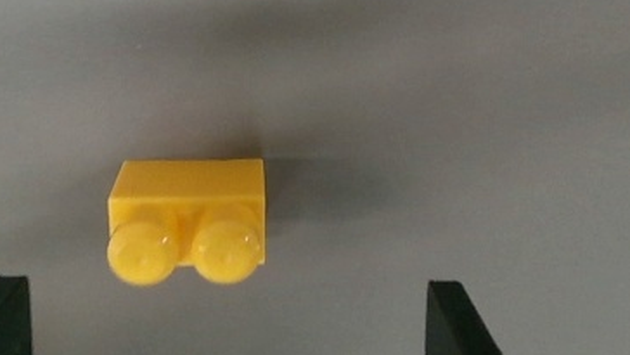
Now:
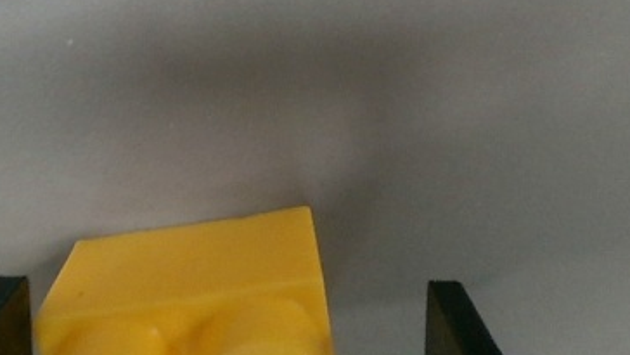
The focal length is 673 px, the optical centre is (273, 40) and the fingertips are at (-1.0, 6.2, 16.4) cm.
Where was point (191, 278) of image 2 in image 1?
[193, 188]
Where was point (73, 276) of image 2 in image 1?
[126, 178]
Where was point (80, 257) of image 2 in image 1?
[128, 169]
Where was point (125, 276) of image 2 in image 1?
[155, 183]
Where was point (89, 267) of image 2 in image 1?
[134, 175]
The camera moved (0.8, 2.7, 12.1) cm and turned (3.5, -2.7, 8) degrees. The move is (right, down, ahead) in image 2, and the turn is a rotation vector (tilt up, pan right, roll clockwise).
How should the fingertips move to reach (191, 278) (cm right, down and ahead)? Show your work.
Same point in image 1: (193, 188)
Lens distortion: small
Without the rotation = (193, 188) rotated by (-3.5, 2.7, -8) degrees = (248, 239)
Parallax in x = 248 - 191 = 57 px
Pixels from centre = 248 - 273 = -25 px
Depth = (focal length × move right - pixels from centre × move ahead) / parallax = (673 × 0.8 - (-25) × 12.1) / 57 = (538.4 - (-302.5)) / 57 = 840.9 / 57 = 14.8 cm
Right of the camera = (x - centre x) × depth / focal length = (191 - 273) × 14.8 / 673 = -1.8 cm
Down from the camera = (y - centre y) × depth / focal length = (278 - 40) × 14.8 / 673 = 5.2 cm
From the fingertips = (right, down, depth) - fingertips = (-1.8, 5.2, 14.8) - (-1.0, 6.2, 16.4) = (-0.8, -1.0, -1.6) cm
Would the fingertips close on that exact spot? maybe
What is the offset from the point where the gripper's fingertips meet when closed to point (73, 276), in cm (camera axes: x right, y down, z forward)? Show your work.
Same point in image 1: (126, 178)
Lens distortion: small
Without the rotation = (126, 178) rotated by (-3.5, 2.7, -8) degrees = (180, 237)
Parallax in x = 180 - 73 = 107 px
Pixels from centre = 180 - 273 = -93 px
Depth = (focal length × move right - pixels from centre × move ahead) / parallax = (673 × 0.8 - (-93) × 12.1) / 107 = (538.4 - (-1125.3)) / 107 = 1663.7 / 107 = 15.5 cm
Right of the camera = (x - centre x) × depth / focal length = (73 - 273) × 15.5 / 673 = -4.6 cm
Down from the camera = (y - centre y) × depth / focal length = (276 - 40) × 15.5 / 673 = 5.4 cm
From the fingertips = (right, down, depth) - fingertips = (-4.6, 5.4, 15.5) - (-1.0, 6.2, 16.4) = (-3.6, -0.8, -0.9) cm
Would the fingertips close on that exact spot? maybe
